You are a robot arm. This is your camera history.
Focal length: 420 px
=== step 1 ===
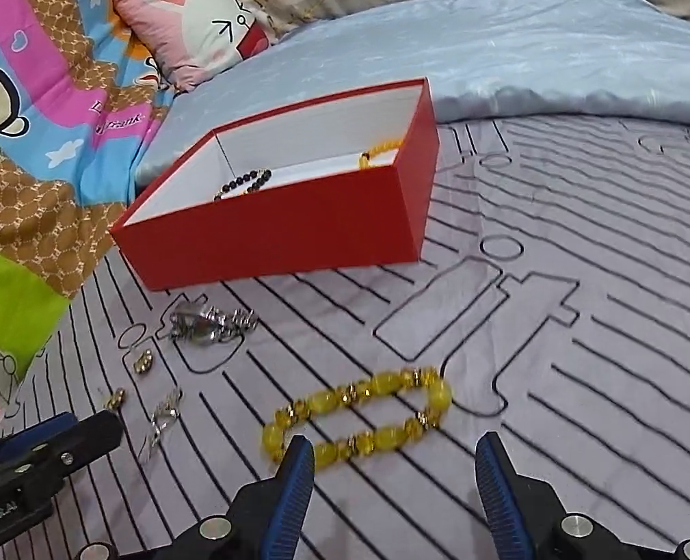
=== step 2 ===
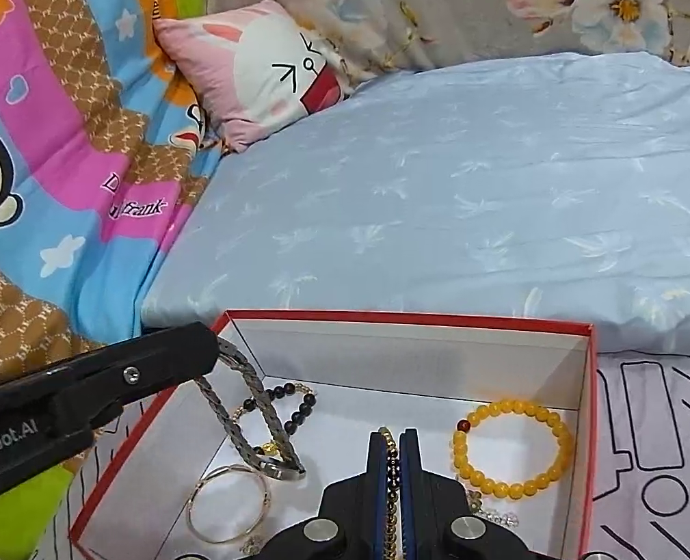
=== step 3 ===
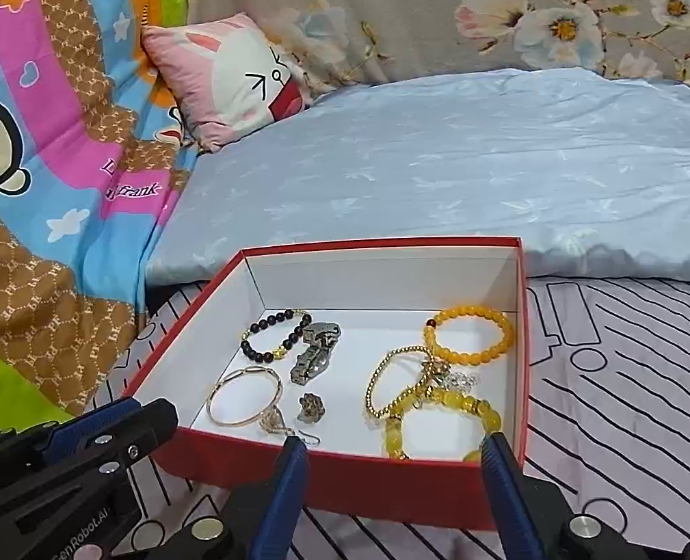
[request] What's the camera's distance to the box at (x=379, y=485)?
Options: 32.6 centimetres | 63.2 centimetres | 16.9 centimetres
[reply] 16.9 centimetres
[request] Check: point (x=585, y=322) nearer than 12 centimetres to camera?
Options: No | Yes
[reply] No
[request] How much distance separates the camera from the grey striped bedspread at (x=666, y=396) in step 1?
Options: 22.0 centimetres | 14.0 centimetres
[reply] 14.0 centimetres
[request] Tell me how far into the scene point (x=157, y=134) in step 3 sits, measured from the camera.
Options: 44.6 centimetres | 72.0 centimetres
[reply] 72.0 centimetres
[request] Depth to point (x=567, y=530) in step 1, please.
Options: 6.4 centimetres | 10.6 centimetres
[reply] 6.4 centimetres
